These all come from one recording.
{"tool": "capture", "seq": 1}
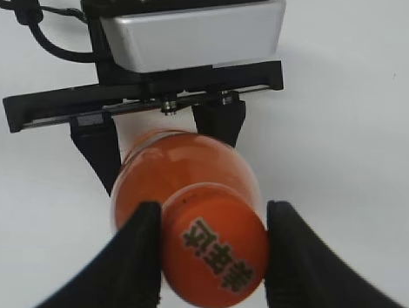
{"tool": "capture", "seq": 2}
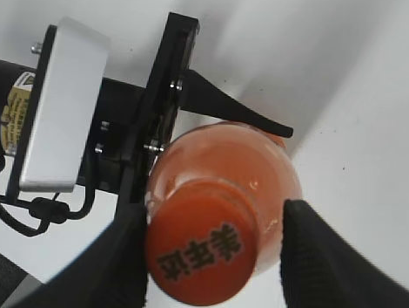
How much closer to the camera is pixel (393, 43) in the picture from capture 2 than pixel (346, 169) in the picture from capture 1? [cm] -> 5.9
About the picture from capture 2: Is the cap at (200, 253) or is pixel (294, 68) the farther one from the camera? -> pixel (294, 68)
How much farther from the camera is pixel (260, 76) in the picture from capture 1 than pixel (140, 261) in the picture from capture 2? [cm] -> 15.5
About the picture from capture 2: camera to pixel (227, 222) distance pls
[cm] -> 10.4
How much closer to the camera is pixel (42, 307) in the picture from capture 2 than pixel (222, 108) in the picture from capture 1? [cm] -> 17.6
